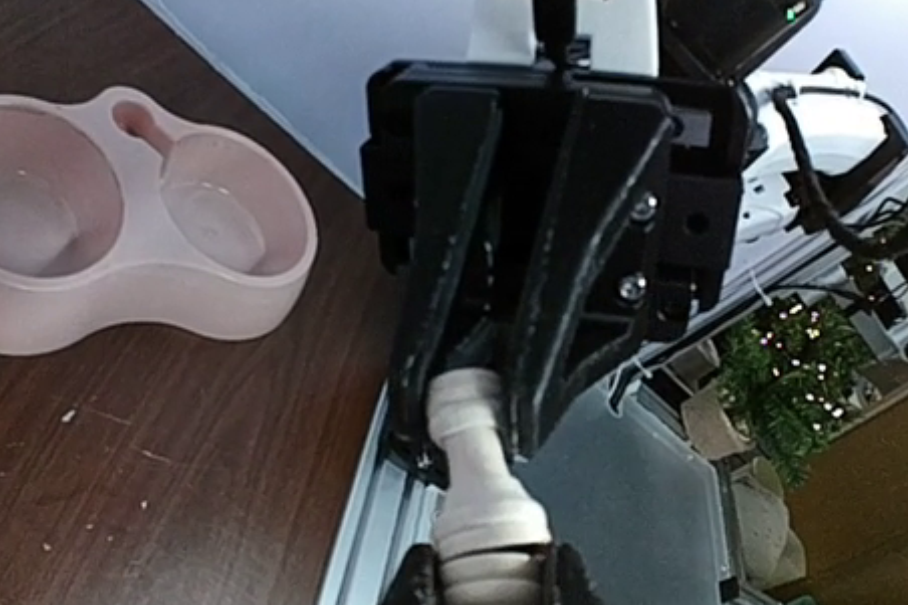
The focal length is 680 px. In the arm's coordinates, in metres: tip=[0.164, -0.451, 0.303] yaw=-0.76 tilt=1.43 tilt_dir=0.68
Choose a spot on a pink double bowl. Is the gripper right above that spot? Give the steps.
Pink double bowl: at (57, 224)
Going straight down, the gripper lands at: (491, 576)
Offset right in the image ≈ -0.122 m
Offset up in the image ≈ 0.258 m
Image right, in the arm's axes = (cos(yaw), sin(yaw)) = (cos(-0.76), sin(-0.76)) = (0.725, -0.689)
Image up, in the arm's axes = (-sin(yaw), cos(yaw)) = (0.689, 0.725)
Move = offset right × image right + offset up × image up = -0.122 × (0.725, -0.689) + 0.258 × (0.689, 0.725) = (0.089, 0.271) m
Target = tip + move = (0.164, -0.451) + (0.089, 0.271) = (0.253, -0.180) m
Length of the move = √(0.089² + 0.271²) = 0.285 m
Lined up (within 0.02 m)? 0.285 ≥ 0.02, so no
